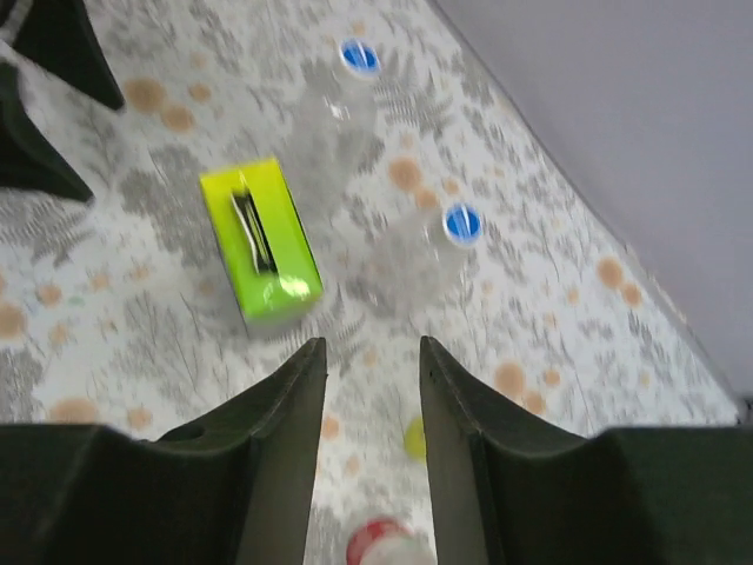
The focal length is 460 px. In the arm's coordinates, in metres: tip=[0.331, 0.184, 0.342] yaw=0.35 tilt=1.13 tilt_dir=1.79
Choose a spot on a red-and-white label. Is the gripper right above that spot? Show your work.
Red-and-white label: at (382, 529)
Spot straight below the gripper: (291, 383)
Offset right in the image ≈ 0.077 m
Offset up in the image ≈ -0.123 m
Image right, in the arm's axes = (cos(yaw), sin(yaw)) = (cos(0.35), sin(0.35)) = (0.939, 0.343)
Image up, in the arm's axes = (-sin(yaw), cos(yaw)) = (-0.343, 0.939)
Move = offset right · image right + offset up · image up = 0.077 · (0.939, 0.343) + (-0.123) · (-0.343, 0.939) = (0.114, -0.089) m
New position = tip + move = (0.331, 0.184) + (0.114, -0.089) = (0.445, 0.095) m
Distance to move = √(0.114² + (-0.089)²) = 0.145 m
Lined up (within 0.02 m)? 0.145 ≥ 0.02, so no
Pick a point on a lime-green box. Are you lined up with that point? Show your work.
Lime-green box: at (271, 297)
Spot straight below the gripper: (291, 383)
Offset right in the image ≈ -0.028 m
Offset up in the image ≈ 0.045 m
Image right, in the arm's axes = (cos(yaw), sin(yaw)) = (cos(0.35), sin(0.35)) = (0.939, 0.343)
Image up, in the arm's axes = (-sin(yaw), cos(yaw)) = (-0.343, 0.939)
Move = offset right · image right + offset up · image up = -0.028 · (0.939, 0.343) + 0.045 · (-0.343, 0.939) = (-0.042, 0.033) m
New position = tip + move = (0.331, 0.184) + (-0.042, 0.033) = (0.289, 0.217) m
Distance to move = √((-0.042)² + 0.033²) = 0.053 m
Lined up (within 0.02 m)? 0.053 ≥ 0.02, so no
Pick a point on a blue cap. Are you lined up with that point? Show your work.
Blue cap: at (461, 217)
Spot straight below the gripper: (291, 383)
Offset right in the image ≈ 0.090 m
Offset up in the image ≈ 0.100 m
Image right, in the arm's axes = (cos(yaw), sin(yaw)) = (cos(0.35), sin(0.35)) = (0.939, 0.343)
Image up, in the arm's axes = (-sin(yaw), cos(yaw)) = (-0.343, 0.939)
Move = offset right · image right + offset up · image up = 0.090 · (0.939, 0.343) + 0.100 · (-0.343, 0.939) = (0.050, 0.125) m
New position = tip + move = (0.331, 0.184) + (0.050, 0.125) = (0.381, 0.309) m
Distance to move = √(0.050² + 0.125²) = 0.135 m
Lined up (within 0.02 m)? 0.135 ≥ 0.02, so no
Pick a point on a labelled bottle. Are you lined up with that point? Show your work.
Labelled bottle: at (322, 152)
Spot straight below the gripper: (291, 383)
Offset right in the image ≈ 0.024 m
Offset up in the image ≈ 0.253 m
Image right, in the arm's axes = (cos(yaw), sin(yaw)) = (cos(0.35), sin(0.35)) = (0.939, 0.343)
Image up, in the arm's axes = (-sin(yaw), cos(yaw)) = (-0.343, 0.939)
Move = offset right · image right + offset up · image up = 0.024 · (0.939, 0.343) + 0.253 · (-0.343, 0.939) = (-0.064, 0.246) m
New position = tip + move = (0.331, 0.184) + (-0.064, 0.246) = (0.267, 0.430) m
Distance to move = √((-0.064)² + 0.246²) = 0.254 m
Lined up (within 0.02 m)? 0.254 ≥ 0.02, so no
